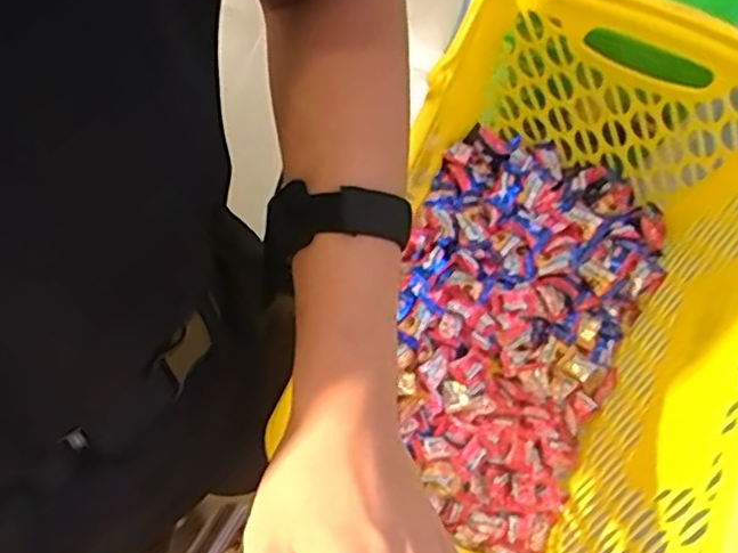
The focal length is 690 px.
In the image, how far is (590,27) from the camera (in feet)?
2.082

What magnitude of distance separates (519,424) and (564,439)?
0.146 ft

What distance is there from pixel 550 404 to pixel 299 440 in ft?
1.470

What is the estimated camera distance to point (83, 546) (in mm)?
424

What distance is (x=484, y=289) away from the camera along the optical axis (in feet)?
2.333

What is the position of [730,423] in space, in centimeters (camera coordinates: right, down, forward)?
(25.4, 10.8, 52.8)

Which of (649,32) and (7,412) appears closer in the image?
(7,412)

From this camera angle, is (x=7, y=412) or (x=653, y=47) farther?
(x=653, y=47)

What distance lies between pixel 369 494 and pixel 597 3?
480mm

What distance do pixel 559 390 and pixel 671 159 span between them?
24.3 centimetres

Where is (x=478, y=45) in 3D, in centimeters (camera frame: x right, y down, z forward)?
(9.4, -20.5, 66.1)

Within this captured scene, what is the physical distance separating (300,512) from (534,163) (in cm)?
52.1

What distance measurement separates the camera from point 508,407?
690 mm

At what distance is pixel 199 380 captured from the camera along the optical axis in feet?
1.335

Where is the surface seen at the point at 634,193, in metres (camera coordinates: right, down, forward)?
(0.260, -0.080, 0.745)

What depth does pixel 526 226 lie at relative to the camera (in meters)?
0.716

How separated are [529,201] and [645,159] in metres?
0.112

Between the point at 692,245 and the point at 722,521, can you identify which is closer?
the point at 722,521

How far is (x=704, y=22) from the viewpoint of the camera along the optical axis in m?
0.606

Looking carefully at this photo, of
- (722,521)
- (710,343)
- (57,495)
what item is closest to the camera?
(57,495)

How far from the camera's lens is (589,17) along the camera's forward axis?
2.062 feet

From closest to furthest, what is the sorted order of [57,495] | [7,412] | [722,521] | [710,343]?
[7,412] → [57,495] → [722,521] → [710,343]

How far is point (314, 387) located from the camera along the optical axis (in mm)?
315
